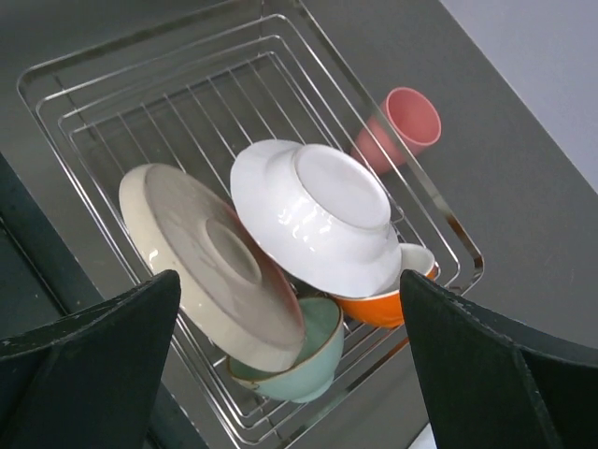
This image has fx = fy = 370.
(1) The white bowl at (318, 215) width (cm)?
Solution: 20.9 cm
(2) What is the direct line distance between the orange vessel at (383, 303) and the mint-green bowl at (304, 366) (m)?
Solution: 0.096 m
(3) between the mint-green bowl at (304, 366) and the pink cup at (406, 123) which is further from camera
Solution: the pink cup
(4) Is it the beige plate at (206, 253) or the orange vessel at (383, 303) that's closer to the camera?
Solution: the beige plate
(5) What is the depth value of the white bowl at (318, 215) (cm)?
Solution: 32.7 cm
